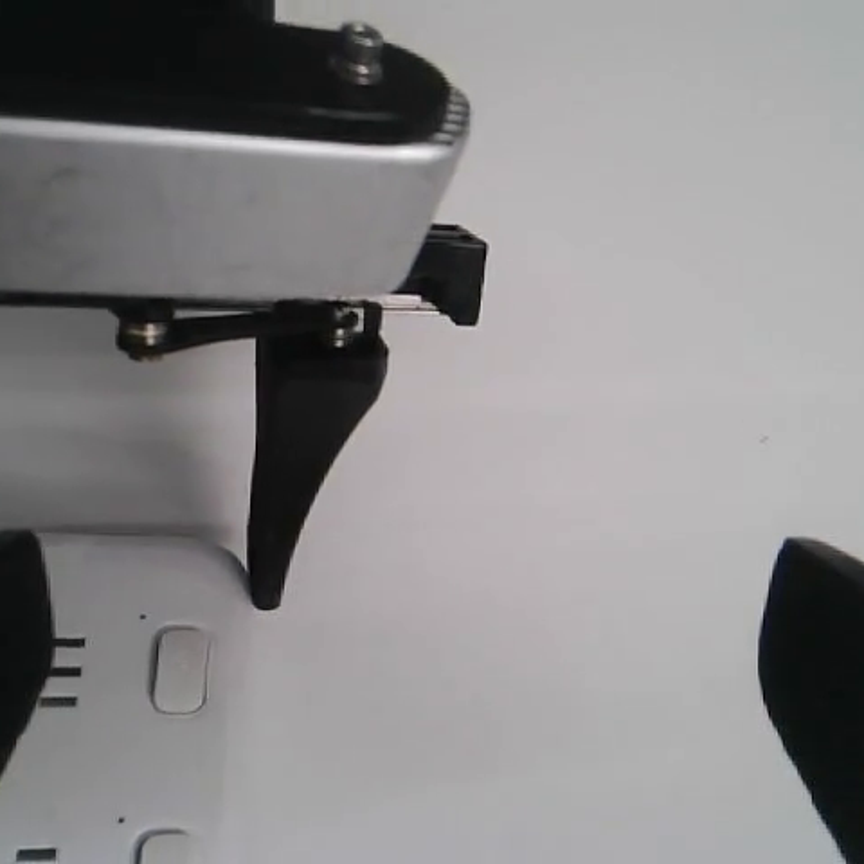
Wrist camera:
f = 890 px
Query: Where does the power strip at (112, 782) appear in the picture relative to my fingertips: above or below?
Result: Below.
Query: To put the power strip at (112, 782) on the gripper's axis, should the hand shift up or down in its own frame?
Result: Down.
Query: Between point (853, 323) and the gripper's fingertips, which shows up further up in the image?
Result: Point (853, 323).
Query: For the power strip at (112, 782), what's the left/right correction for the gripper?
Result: 6.1cm to the left.
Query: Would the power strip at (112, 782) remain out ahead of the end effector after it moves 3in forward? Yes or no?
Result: no
